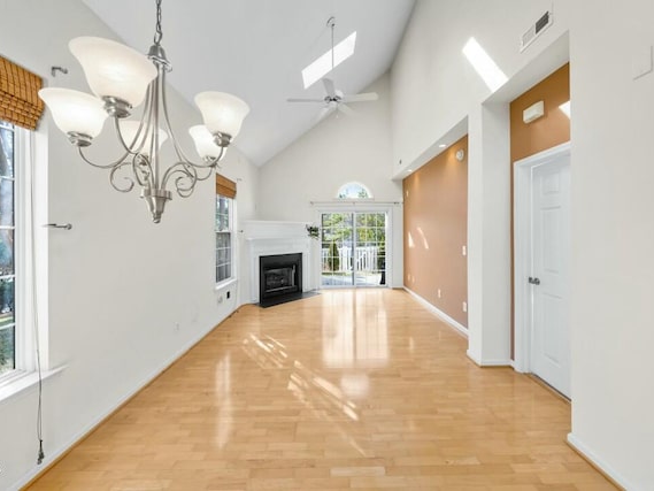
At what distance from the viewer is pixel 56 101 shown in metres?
1.10

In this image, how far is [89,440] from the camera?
1959 mm

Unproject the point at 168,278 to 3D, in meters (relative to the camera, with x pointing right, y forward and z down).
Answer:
(-1.63, 3.09, 0.34)

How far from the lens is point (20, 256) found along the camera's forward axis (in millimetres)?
1696

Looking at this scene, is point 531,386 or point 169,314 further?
point 169,314

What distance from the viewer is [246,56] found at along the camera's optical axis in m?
3.34

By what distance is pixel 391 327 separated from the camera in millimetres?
4272

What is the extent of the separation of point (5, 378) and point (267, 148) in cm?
535

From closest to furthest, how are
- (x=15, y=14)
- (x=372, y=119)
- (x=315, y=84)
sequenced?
(x=15, y=14), (x=315, y=84), (x=372, y=119)

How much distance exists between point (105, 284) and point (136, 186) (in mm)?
831

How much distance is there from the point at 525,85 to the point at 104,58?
3005mm

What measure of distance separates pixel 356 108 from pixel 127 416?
6.92m

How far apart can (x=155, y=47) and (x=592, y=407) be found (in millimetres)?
2937

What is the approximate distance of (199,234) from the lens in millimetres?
3874

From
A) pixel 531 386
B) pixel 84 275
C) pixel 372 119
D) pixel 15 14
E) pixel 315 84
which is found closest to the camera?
pixel 15 14

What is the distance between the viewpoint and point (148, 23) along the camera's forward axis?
2313 mm

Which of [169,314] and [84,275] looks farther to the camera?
[169,314]

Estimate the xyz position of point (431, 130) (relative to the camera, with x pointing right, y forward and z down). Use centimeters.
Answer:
(148, 422, -163)

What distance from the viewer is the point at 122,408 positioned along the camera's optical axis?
2312 millimetres

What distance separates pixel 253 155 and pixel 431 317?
4.50 metres

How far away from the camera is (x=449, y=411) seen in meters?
2.25

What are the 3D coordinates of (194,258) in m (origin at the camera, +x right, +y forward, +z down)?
(-1.63, 3.72, 0.15)
